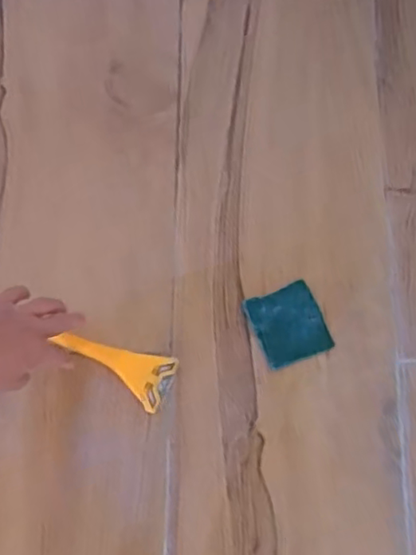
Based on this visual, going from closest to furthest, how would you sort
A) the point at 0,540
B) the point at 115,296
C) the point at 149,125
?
1. the point at 0,540
2. the point at 115,296
3. the point at 149,125

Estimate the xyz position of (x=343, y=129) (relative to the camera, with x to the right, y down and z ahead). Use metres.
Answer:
(0.165, -0.176, 0.757)

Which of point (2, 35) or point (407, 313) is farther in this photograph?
point (2, 35)

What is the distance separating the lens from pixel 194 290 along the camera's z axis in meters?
0.650

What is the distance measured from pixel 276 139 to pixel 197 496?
42.4 centimetres

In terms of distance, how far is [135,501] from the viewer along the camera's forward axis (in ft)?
1.893

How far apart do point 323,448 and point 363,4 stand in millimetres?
564

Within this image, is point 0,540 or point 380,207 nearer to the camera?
point 0,540

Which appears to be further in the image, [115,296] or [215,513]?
[115,296]

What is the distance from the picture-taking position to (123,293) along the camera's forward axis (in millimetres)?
647

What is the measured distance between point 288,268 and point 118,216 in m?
0.195

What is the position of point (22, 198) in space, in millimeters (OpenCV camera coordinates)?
(-207, -87, 698)

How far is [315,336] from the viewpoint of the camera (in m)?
0.639

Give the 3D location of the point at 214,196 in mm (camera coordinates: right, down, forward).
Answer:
(8, -90, 705)

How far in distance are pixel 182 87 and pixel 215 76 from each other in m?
0.043

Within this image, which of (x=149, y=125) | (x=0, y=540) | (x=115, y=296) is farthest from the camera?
(x=149, y=125)

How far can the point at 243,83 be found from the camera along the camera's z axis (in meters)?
0.772

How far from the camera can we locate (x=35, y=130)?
0.749 metres

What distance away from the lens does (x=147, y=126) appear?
29.51 inches

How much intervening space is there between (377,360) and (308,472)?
13.8 cm

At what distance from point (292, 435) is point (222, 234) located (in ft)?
0.763

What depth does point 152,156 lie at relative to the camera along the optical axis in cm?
72.9

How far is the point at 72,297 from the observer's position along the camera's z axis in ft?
2.102
